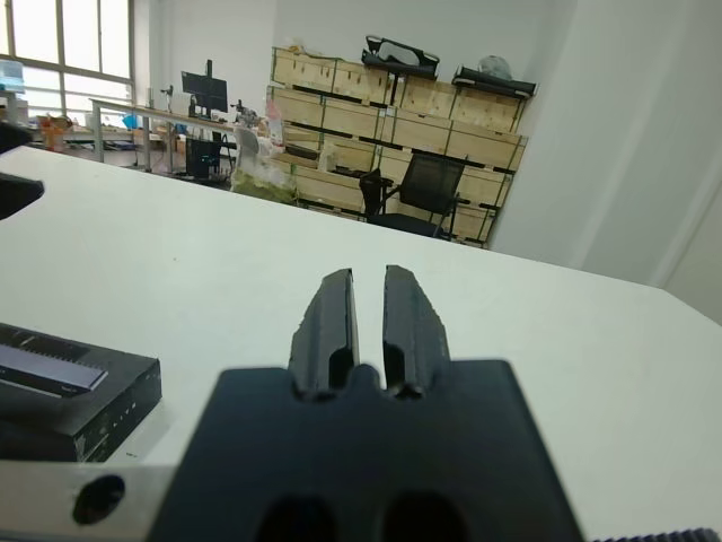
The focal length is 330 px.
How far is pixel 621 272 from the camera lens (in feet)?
6.81

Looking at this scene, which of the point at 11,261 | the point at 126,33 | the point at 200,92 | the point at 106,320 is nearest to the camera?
the point at 106,320

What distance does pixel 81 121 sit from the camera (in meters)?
3.68

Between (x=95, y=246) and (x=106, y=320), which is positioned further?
(x=95, y=246)

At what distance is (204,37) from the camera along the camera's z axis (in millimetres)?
3158

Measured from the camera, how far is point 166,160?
3381 millimetres

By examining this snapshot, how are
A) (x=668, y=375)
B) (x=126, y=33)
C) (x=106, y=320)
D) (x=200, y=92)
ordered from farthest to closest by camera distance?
(x=126, y=33), (x=200, y=92), (x=668, y=375), (x=106, y=320)

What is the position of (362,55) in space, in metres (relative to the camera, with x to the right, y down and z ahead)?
(-0.070, -1.634, 2.332)

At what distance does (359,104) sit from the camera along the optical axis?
2450 mm

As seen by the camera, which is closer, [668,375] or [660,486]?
[660,486]

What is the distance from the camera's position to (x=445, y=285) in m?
0.45

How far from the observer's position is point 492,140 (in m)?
2.31

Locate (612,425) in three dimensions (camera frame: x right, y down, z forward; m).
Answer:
(0.174, 0.098, 0.241)

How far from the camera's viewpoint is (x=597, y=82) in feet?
6.03

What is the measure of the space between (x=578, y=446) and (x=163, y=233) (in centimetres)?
47.5

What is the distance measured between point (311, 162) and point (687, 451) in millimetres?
2580

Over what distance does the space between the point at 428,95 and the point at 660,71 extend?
1.31 meters

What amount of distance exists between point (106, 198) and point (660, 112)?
2481 millimetres

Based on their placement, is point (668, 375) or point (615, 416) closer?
point (615, 416)

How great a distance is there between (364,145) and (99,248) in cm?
242.1

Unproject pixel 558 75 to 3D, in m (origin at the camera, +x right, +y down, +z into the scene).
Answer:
(1.060, -1.222, 1.888)

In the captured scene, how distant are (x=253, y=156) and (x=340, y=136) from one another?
2.188 ft

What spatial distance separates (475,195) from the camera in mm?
2430
